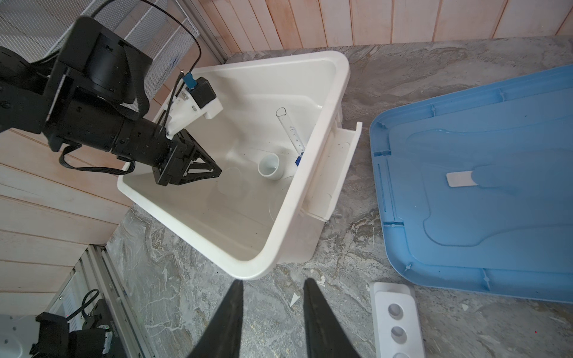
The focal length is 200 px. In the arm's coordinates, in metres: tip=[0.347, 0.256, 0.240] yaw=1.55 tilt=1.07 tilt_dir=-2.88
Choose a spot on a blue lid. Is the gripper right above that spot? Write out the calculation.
Blue lid: at (484, 235)
Where the gripper would land: (270, 289)
Gap right in the picture ~ 0.163 m
Gap up in the picture ~ 0.053 m
Picture right, in the arm's axes = (cos(yaw), sin(yaw)) = (cos(1.55), sin(1.55)) = (0.021, 1.000)
Picture up, in the arm's axes = (-sin(yaw), cos(yaw)) = (-1.000, 0.021)
Move = gap right * picture right + gap up * picture up = 0.163 * (0.021, 1.000) + 0.053 * (-1.000, 0.021) = (-0.050, 0.164) m
Target = tip + move = (0.347, 0.256) + (-0.050, 0.164) = (0.297, 0.420) m
Length of the move = sqrt((-0.050)**2 + 0.164**2) = 0.171 m
Lined up (within 0.02 m)? 0.171 >= 0.02, so no
